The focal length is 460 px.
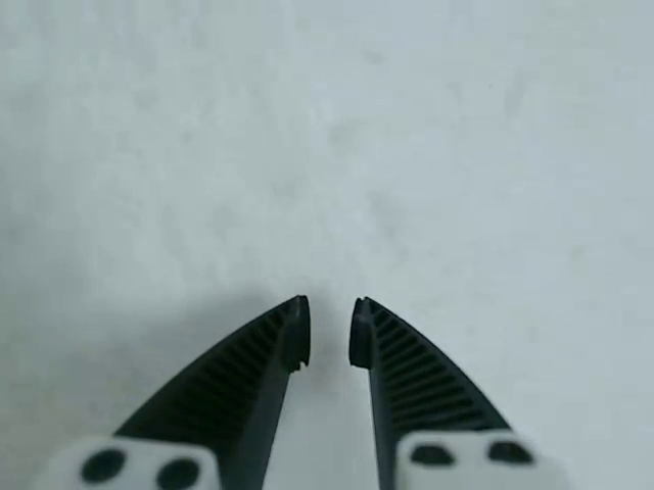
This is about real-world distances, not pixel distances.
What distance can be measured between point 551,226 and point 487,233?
23mm

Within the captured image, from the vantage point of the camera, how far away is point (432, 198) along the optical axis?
159 mm

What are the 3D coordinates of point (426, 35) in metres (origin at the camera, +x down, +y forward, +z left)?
(-0.072, 0.159, -0.031)

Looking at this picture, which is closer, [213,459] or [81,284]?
[213,459]

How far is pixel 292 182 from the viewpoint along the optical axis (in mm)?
155

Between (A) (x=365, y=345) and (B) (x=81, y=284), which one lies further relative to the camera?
(B) (x=81, y=284)

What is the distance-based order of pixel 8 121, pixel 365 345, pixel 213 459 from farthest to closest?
pixel 8 121, pixel 365 345, pixel 213 459

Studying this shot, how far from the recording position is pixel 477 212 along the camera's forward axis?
0.160 m

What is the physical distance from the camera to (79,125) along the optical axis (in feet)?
0.486

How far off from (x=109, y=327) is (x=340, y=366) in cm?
7.5

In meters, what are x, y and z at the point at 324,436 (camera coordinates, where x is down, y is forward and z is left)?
(0.063, 0.153, 0.004)

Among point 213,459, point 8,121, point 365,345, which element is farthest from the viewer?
point 8,121

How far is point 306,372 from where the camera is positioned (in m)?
0.154

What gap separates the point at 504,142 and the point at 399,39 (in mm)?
51

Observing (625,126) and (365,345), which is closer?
(365,345)

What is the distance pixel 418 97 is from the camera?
0.158m

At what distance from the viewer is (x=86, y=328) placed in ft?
0.478

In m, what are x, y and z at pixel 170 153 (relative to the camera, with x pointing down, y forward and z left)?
(-0.030, 0.151, 0.055)

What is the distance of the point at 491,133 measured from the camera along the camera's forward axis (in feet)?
0.525

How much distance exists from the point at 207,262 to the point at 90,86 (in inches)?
2.68

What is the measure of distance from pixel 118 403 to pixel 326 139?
0.357 feet

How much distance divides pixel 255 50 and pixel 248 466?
127mm

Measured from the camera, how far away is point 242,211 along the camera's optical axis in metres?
0.153
